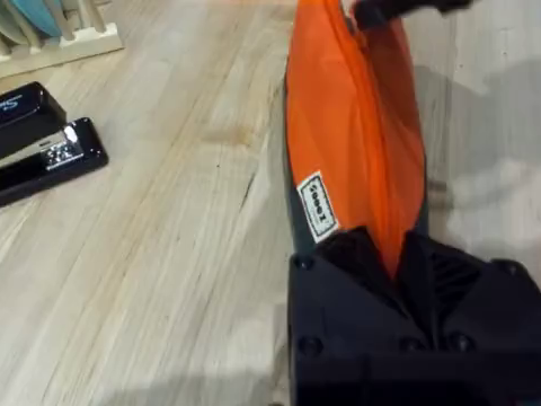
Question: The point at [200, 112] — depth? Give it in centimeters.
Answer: roughly 32.5cm

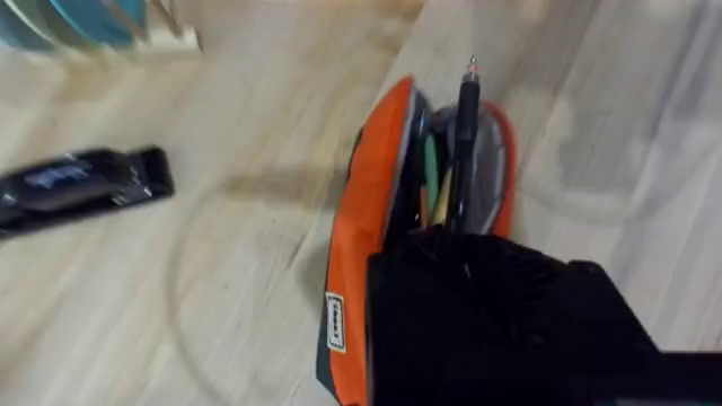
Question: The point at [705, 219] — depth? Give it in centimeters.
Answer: roughly 33.9cm

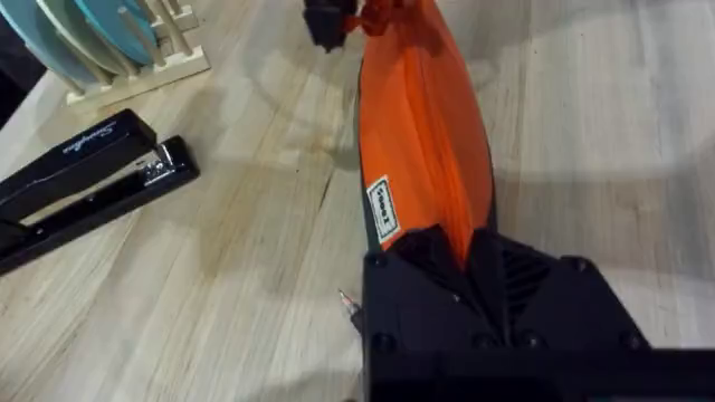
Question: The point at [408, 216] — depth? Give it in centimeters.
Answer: roughly 20.1cm

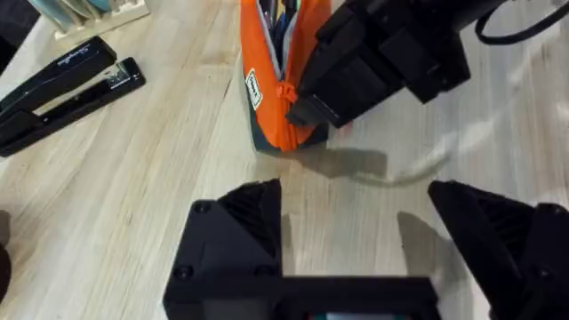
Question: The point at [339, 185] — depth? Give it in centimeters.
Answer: roughly 31.2cm

